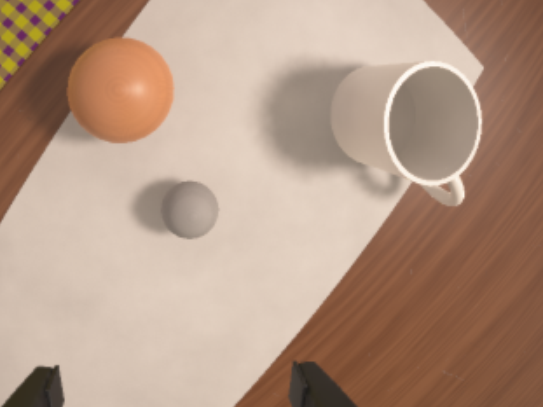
How far does the camera sit from the mug located at (x=418, y=123)? Use a full sentence.
The range from the camera to the mug located at (x=418, y=123) is 0.366m.

Report the point-to-point distance between the ball located at (x=189, y=210) and the spot at (x=488, y=189). Use a full sentence.
A straight line from the ball located at (x=189, y=210) to the spot at (x=488, y=189) would be 0.281m long.

Estimate the camera's range to the ball located at (x=189, y=210). Use a full sentence.
Along the camera's viewing axis, the ball located at (x=189, y=210) is 0.299m out.

Estimate the distance between the camera and the spot at (x=182, y=257). Use a full sentence.
Along the camera's viewing axis, the spot at (x=182, y=257) is 0.346m out.

